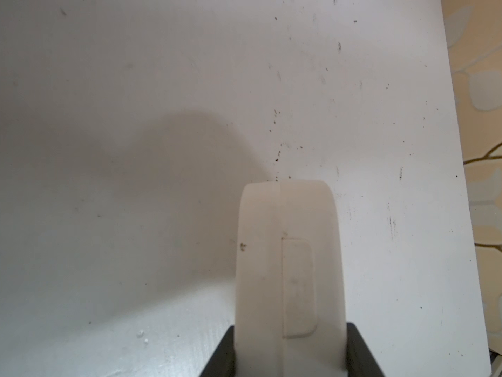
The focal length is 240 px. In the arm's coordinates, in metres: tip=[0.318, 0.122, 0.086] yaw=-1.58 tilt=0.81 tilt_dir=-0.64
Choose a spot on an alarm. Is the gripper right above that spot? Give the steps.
Alarm: pixel (291, 292)
Going straight down, the gripper lands at: (286, 341)
Offset right in the picture ≈ -0.008 m, after correcting for the viewing angle (in raw pixels, the point is right of the landing spot)
Offset up in the picture ≈ 0.021 m
Picture right, in the arm's axes = (cos(yaw), sin(yaw)) = (cos(-1.58), sin(-1.58)) = (-0.009, -1.000)
Picture up, in the arm's axes = (-sin(yaw), cos(yaw)) = (1.000, -0.009)
Move = offset right * picture right + offset up * picture up = -0.008 * (-0.009, -1.000) + 0.021 * (1.000, -0.009) = (0.021, 0.008) m
New position = tip + move = (0.318, 0.122) + (0.021, 0.008) = (0.339, 0.130) m
Distance to move = sqrt(0.021^2 + 0.008^2) = 0.022 m
Lined up (within 0.02 m)? 0.022 >= 0.02, so no
